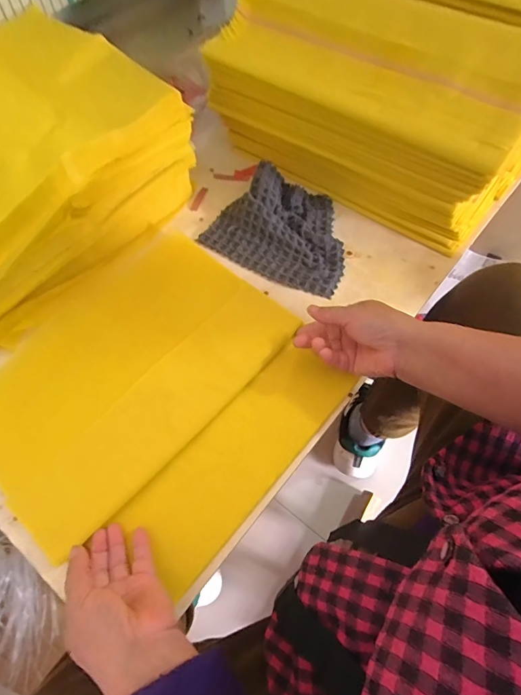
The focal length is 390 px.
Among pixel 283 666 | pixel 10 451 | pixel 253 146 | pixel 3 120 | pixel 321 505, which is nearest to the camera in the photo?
pixel 283 666

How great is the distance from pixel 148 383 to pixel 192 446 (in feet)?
0.299

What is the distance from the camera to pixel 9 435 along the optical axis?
39.4cm

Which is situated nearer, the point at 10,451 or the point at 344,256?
the point at 10,451

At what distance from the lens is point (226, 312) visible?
474mm

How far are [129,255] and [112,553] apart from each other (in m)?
0.360

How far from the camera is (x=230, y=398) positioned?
0.426 m

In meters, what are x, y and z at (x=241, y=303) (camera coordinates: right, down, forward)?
(-0.024, -0.050, 0.483)

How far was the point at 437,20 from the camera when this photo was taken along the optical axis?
1.440 feet

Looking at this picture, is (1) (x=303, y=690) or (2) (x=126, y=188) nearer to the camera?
(1) (x=303, y=690)

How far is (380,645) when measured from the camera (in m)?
0.207

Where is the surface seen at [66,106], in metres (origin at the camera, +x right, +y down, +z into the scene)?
(-0.211, -0.255, 0.443)

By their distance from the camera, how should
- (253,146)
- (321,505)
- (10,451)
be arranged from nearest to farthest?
(10,451), (253,146), (321,505)

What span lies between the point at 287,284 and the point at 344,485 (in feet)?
1.574

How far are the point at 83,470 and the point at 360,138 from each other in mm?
475

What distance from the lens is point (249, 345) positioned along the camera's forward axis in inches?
17.73

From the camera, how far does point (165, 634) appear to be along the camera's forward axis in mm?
245

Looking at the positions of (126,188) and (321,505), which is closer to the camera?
(126,188)

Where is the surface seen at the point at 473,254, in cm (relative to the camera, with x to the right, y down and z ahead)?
(47.0, -19.6, 90.7)

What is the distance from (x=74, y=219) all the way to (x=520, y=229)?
874 mm

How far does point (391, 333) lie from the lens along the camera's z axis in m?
0.373

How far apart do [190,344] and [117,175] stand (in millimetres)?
209

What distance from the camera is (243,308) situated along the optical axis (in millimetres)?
477
